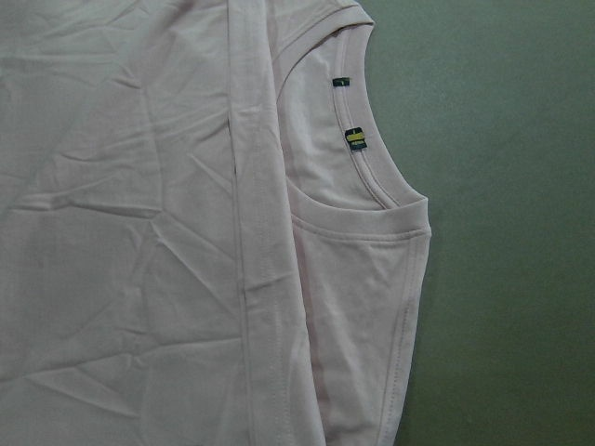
Measured in 3D, the distance from the surface at (366, 355) to the surface at (297, 131) is 0.158 metres.
Measured in 3D, the distance from the surface at (56, 369) to the surface at (206, 292) is 0.105 metres.
Measured in 3D, the distance from the surface at (43, 416) to the surface at (264, 357) is 0.140 metres.
